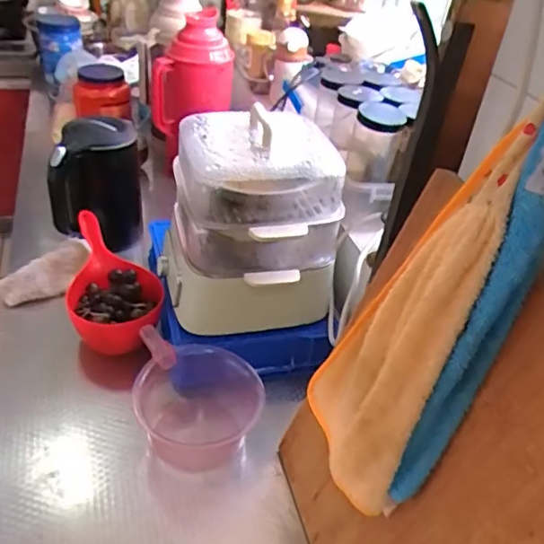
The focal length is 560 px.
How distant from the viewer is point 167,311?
838mm

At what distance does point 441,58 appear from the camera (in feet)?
1.779

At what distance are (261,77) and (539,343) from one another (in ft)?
3.533

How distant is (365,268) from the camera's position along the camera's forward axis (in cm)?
71.9

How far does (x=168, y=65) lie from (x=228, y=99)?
0.473ft

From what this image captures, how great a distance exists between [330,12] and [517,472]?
1.201 m

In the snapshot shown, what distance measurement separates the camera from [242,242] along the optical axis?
73.5cm

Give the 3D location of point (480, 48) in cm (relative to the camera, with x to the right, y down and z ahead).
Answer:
(20.2, -21.6, 53.7)

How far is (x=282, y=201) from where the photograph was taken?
0.710m

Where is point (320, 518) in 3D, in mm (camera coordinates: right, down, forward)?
(57, 290, 655)

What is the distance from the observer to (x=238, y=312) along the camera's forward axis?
2.621 feet

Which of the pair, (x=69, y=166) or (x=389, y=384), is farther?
(x=69, y=166)

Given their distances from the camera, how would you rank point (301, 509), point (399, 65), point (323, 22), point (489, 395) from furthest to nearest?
point (323, 22) > point (399, 65) > point (301, 509) > point (489, 395)

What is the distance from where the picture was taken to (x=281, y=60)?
1.186 meters

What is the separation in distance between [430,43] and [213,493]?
0.584m

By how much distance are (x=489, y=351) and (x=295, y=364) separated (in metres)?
0.464

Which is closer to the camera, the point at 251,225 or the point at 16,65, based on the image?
the point at 251,225

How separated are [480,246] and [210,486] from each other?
48.6 cm

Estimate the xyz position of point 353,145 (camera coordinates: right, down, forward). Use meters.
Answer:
(0.136, -0.212, 0.933)

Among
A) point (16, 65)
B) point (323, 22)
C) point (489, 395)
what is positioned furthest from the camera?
point (16, 65)

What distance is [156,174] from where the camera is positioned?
4.697 feet

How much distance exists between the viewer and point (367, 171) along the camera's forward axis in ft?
2.944
